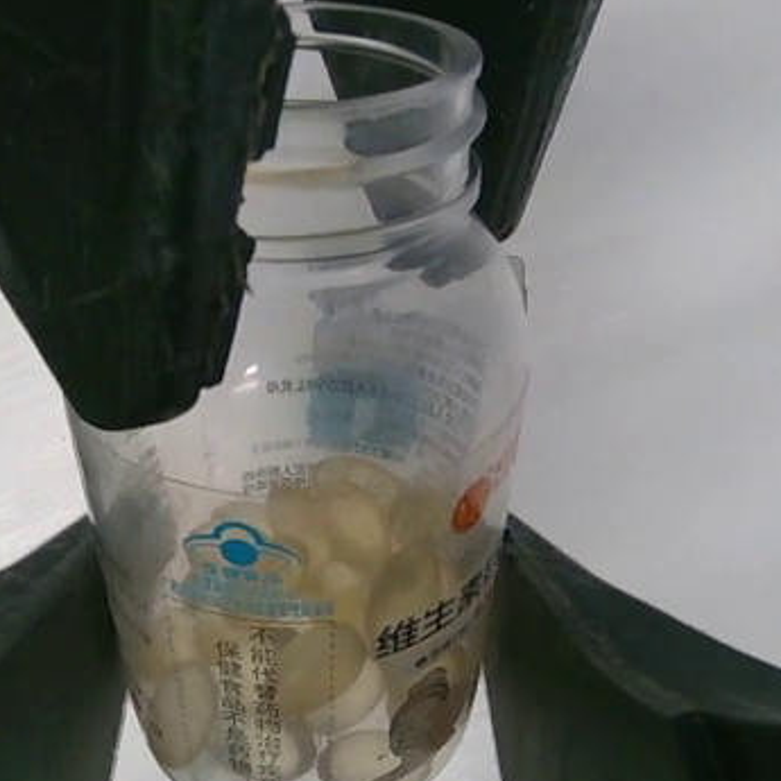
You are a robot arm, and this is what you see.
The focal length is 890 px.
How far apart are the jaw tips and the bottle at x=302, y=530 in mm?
68
